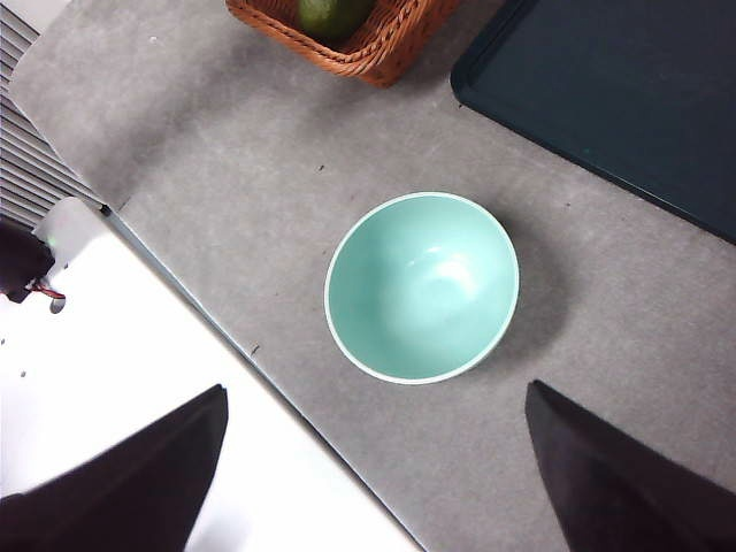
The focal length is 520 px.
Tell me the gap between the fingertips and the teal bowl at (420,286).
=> 9.5 inches.
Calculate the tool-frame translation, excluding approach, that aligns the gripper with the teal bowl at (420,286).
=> Right by 1.2 inches, down by 2.6 inches.
